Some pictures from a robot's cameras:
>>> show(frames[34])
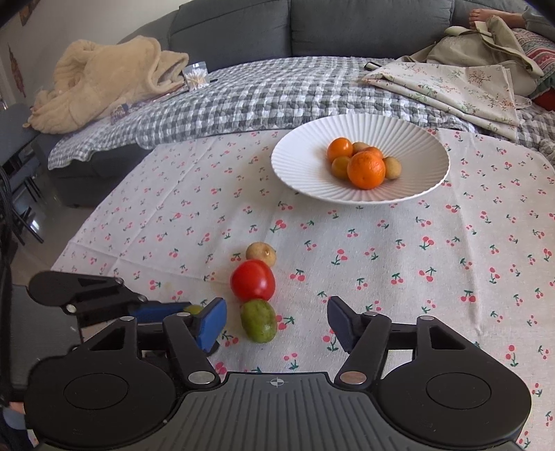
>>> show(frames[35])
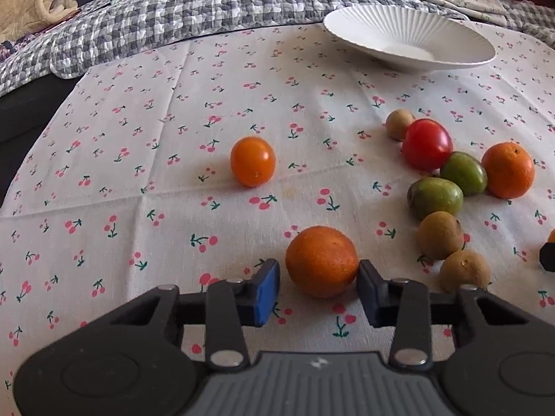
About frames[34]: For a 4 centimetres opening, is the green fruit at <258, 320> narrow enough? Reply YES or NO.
YES
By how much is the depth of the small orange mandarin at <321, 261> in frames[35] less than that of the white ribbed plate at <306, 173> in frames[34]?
15.1 centimetres
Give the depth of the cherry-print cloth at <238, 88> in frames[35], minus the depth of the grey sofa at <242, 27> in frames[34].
-44.4 centimetres
